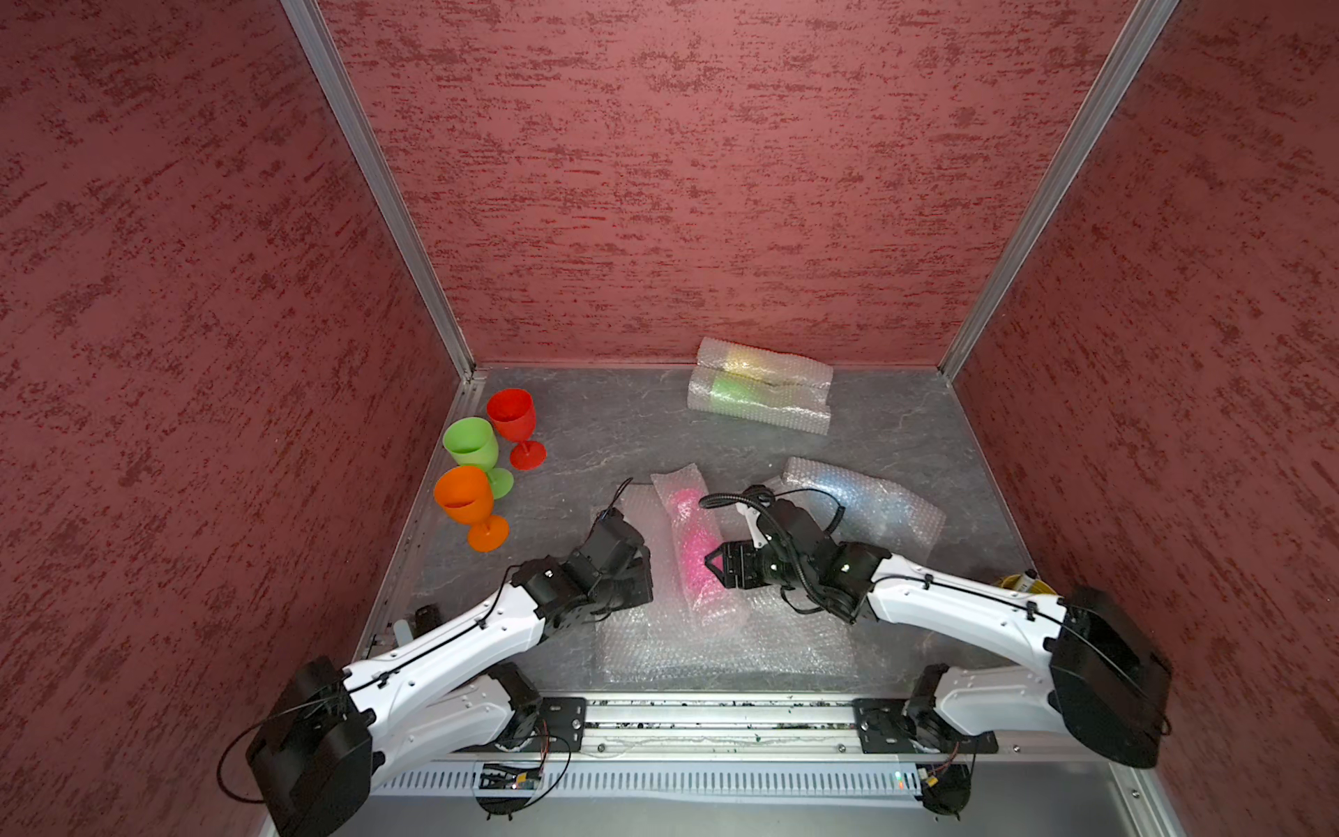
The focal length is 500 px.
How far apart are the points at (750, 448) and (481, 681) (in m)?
0.655
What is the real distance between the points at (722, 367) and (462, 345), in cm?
62.3
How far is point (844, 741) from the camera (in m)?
0.747
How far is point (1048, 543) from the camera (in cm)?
93.8
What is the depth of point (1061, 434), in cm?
90.6
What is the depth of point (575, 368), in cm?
122.4
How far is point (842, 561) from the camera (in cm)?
61.6
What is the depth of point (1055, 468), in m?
0.920
